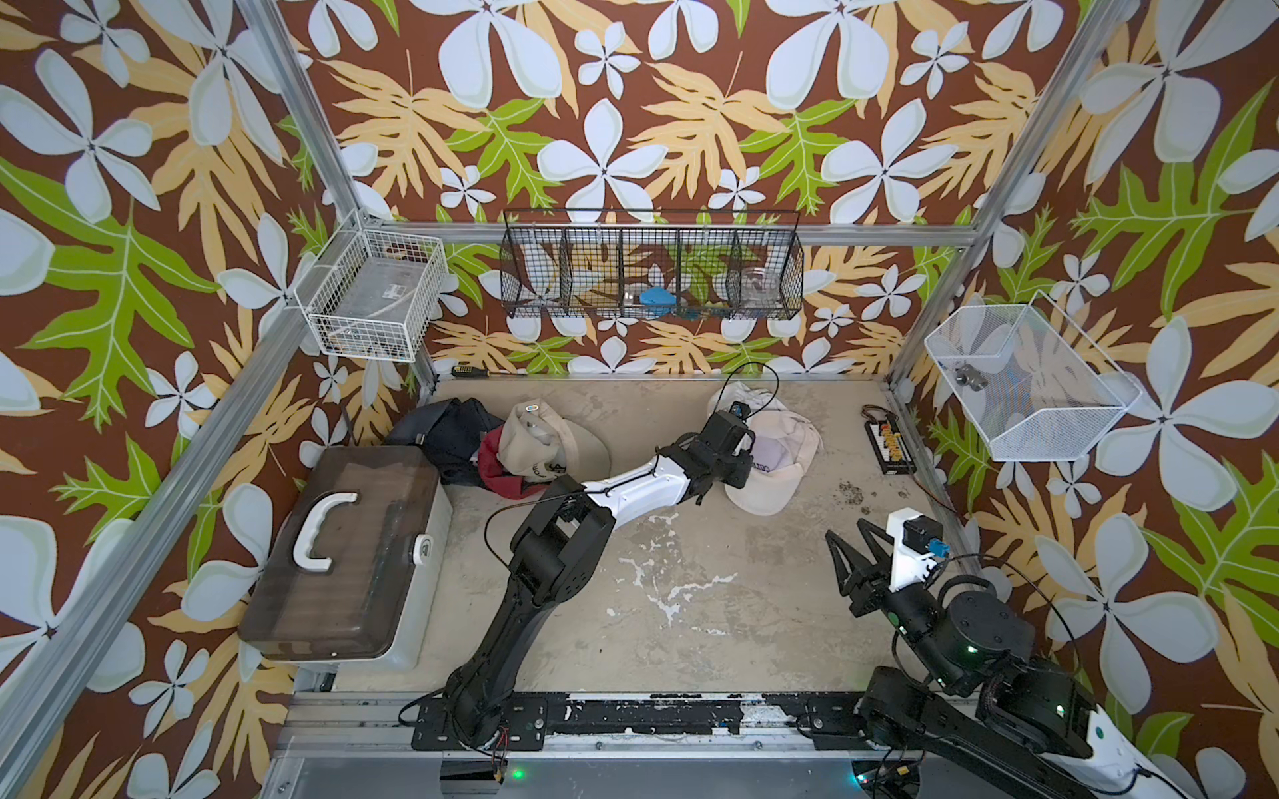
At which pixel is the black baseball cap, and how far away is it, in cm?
(452, 429), 102.5 cm
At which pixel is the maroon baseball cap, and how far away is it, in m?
(504, 484), 0.902 m
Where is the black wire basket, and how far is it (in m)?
(579, 264), 0.998 m
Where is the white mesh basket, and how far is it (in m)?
(1038, 389), 0.819 m
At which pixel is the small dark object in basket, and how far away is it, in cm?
(965, 375), 86.5 cm
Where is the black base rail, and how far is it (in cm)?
(833, 721), 75.4 cm
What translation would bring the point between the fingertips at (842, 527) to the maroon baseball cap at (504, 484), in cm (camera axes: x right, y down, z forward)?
-51.9, -2.7, 25.1
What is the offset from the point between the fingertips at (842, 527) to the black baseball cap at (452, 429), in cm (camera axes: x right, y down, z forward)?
-66.1, -12.7, 37.4
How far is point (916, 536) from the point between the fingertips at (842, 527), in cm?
13.5
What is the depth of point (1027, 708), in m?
0.466
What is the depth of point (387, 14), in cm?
70.4
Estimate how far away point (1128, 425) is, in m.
0.663
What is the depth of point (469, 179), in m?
0.885
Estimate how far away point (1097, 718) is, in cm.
47.8
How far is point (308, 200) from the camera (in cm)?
82.9
